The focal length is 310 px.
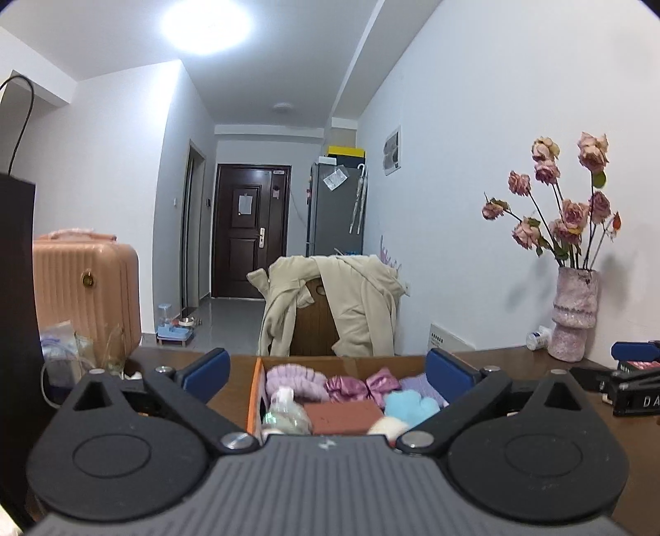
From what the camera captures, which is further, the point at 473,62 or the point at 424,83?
the point at 424,83

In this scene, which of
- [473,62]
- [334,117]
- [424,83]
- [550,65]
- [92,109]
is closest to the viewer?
[550,65]

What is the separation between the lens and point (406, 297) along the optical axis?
2.002 metres

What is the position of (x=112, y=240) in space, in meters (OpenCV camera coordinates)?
(-0.421, -0.067, 0.490)

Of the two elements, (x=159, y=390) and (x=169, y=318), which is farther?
(x=169, y=318)

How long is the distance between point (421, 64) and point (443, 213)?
1.100m

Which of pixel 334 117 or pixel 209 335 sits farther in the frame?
pixel 334 117

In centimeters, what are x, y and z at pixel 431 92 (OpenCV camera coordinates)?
(62.5, -112.0, 157.0)

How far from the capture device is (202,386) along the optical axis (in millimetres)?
111

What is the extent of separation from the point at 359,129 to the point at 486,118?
265.0 cm

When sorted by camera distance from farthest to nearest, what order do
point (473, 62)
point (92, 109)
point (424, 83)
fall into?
point (92, 109), point (424, 83), point (473, 62)

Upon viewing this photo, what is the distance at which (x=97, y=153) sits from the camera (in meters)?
2.162

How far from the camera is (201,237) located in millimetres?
4138

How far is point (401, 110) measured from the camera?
2.084 metres

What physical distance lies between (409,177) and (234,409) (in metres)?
1.928

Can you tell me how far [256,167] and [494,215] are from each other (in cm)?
438.1

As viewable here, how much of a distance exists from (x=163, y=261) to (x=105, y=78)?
2126 millimetres

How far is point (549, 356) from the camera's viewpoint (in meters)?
0.655

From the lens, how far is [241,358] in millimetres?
619

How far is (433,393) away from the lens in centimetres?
42.6

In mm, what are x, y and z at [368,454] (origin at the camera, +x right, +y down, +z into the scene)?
(8, 36, 55)

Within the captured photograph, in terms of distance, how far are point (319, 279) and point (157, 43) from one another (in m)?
2.648

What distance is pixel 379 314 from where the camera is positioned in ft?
3.824
